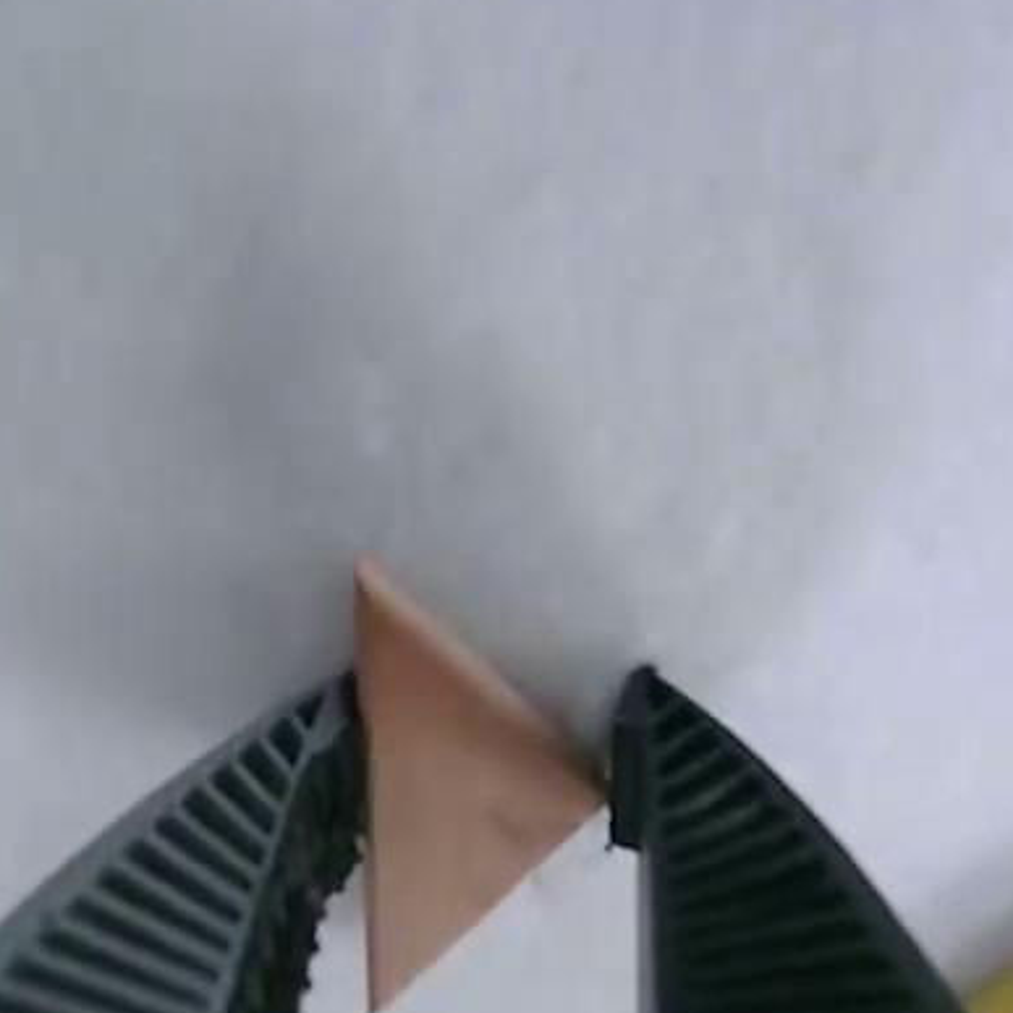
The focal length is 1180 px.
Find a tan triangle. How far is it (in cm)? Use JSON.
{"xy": [480, 789], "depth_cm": 12.0}
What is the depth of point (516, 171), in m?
0.105
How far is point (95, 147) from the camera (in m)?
0.103
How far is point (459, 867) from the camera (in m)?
0.122
